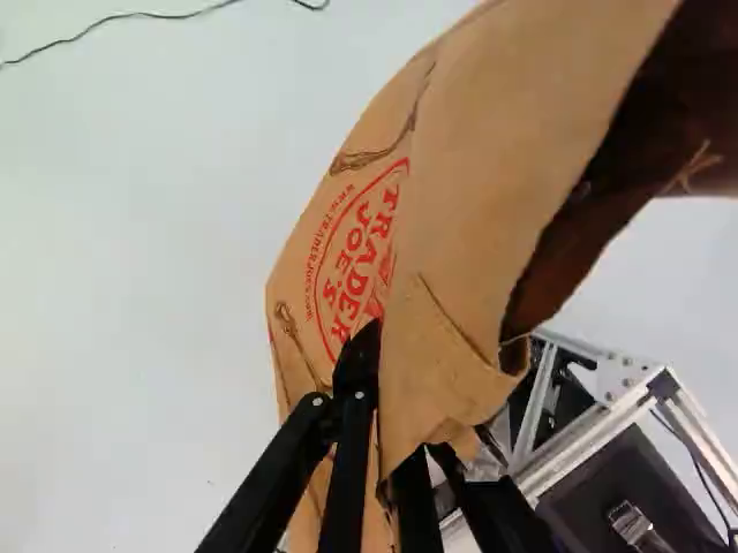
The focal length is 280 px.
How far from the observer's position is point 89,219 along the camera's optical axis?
88.8cm

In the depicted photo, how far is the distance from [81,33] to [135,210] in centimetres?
69.9

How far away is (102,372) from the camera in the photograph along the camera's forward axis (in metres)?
0.882

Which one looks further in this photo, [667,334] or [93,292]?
[93,292]

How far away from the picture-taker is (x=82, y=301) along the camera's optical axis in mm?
887

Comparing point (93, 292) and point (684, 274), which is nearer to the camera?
point (684, 274)

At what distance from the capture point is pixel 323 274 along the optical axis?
16.7 cm

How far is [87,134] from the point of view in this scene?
89.1 cm

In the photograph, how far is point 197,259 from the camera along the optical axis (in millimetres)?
861

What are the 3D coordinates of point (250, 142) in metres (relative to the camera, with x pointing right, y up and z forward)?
(-0.395, 0.450, 0.852)

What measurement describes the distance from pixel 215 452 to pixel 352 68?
4.133 ft

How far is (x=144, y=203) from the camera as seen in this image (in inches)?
34.44

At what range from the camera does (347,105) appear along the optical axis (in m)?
0.832

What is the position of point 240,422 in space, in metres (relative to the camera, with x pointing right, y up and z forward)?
(-0.427, -0.418, 0.852)

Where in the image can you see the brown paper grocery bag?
(483, 174)

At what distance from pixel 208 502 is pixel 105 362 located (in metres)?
0.562

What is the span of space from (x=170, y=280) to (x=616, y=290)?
1.331 m

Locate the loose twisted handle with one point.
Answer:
(360, 159)
